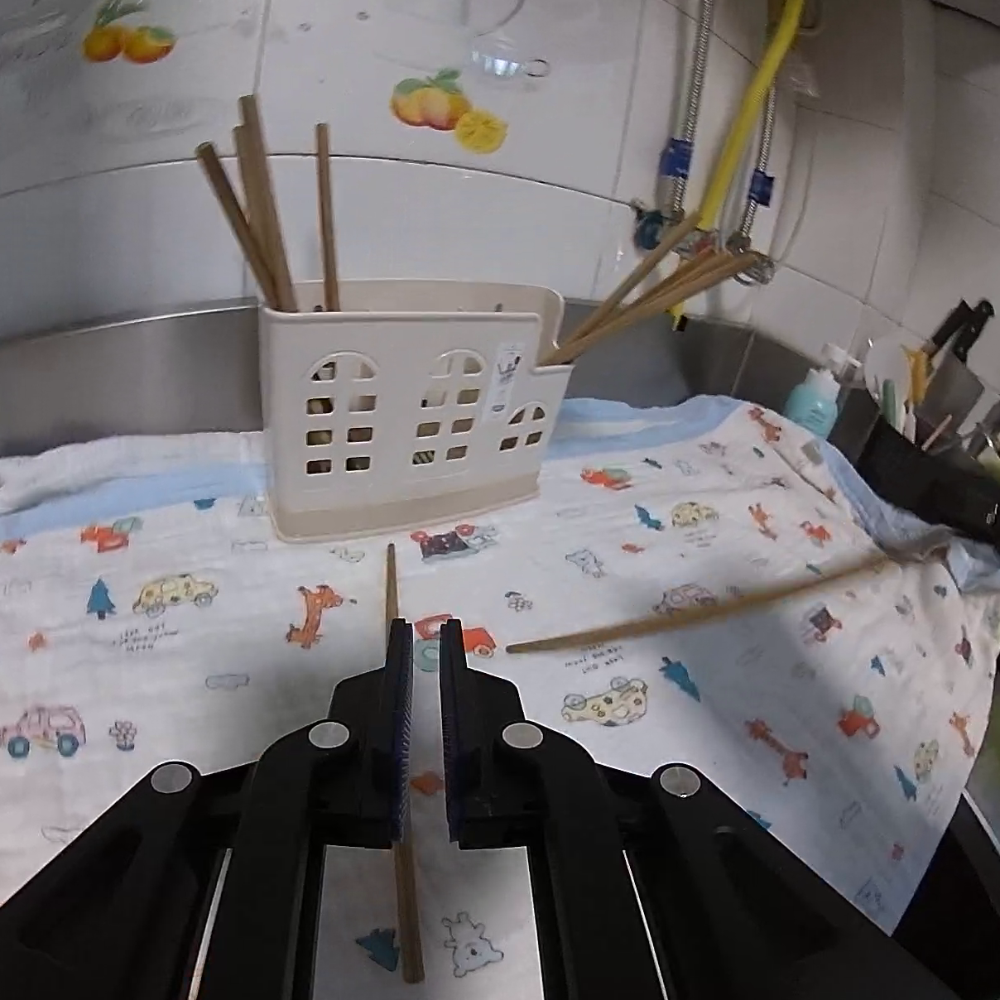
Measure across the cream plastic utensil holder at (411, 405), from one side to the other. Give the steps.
Physical span ≈ 15.5 cm
Edge pixels: (409, 280), (426, 524)
Span in pixels = √((426 − 409)² + (524 − 280)²) = 245 px
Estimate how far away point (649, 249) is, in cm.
45.7
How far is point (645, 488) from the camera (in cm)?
40.4
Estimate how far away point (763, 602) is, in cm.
30.6
